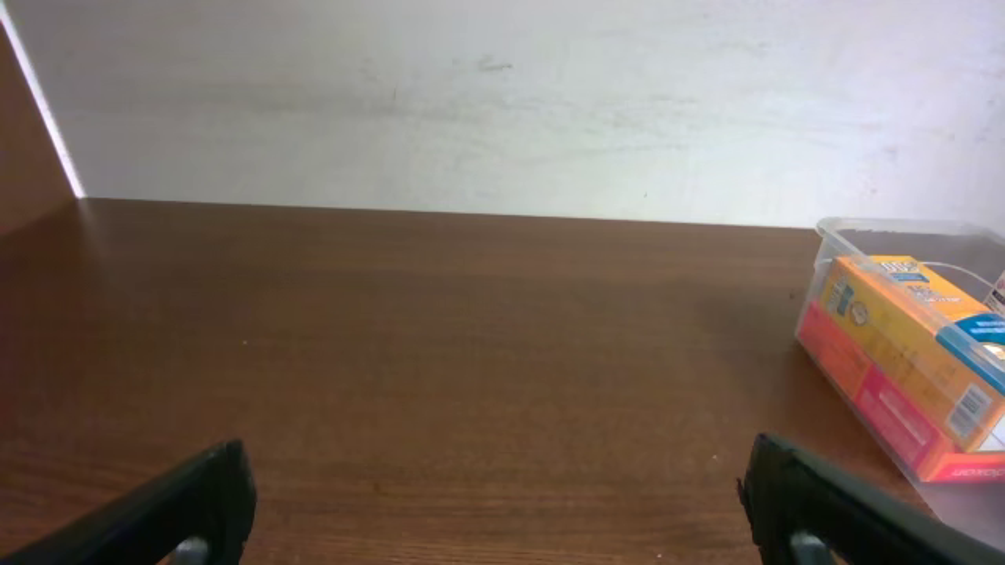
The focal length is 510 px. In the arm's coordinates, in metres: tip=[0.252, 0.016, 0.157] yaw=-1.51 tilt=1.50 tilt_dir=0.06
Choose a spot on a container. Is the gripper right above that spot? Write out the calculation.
Container: at (902, 322)
Spot straight below the gripper: below the picture
Gap right in the picture ≈ 0.248 m
Gap up in the picture ≈ 0.190 m
Picture right, in the arm's axes = (cos(yaw), sin(yaw)) = (cos(-1.51), sin(-1.51)) = (0.061, -0.998)
Picture up, in the arm's axes = (-sin(yaw), cos(yaw)) = (0.998, 0.061)
Move = gap right * picture right + gap up * picture up = 0.248 * (0.061, -0.998) + 0.190 * (0.998, 0.061) = (0.205, -0.236) m
New position = tip + move = (0.252, 0.016) + (0.205, -0.236) = (0.457, -0.220) m
Distance to move = sqrt(0.205^2 + (-0.236)^2) = 0.313 m
Lined up (within 0.02 m)? 0.313 >= 0.02, so no
